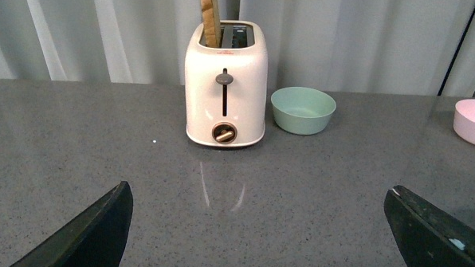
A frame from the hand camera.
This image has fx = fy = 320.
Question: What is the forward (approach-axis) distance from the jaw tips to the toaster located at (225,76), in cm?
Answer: 33.8

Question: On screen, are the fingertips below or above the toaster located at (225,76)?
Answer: below

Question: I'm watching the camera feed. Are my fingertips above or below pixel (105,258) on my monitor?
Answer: above

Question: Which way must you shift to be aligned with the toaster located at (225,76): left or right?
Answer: left

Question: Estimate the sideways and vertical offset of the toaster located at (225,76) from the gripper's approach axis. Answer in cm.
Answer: 1.2 to the left, then 8.8 down

